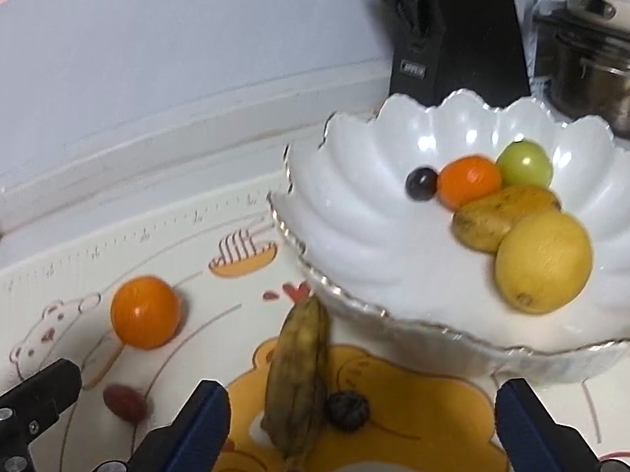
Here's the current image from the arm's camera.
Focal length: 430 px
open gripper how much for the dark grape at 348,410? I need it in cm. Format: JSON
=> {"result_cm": 2.1}
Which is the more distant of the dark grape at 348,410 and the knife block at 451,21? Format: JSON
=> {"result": "knife block"}
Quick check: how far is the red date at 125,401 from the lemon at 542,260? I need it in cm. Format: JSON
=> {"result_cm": 23.1}
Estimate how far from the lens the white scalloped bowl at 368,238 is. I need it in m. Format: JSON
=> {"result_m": 0.292}
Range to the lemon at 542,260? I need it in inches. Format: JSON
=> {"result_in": 8.1}
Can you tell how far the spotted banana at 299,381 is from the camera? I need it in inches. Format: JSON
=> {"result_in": 7.6}
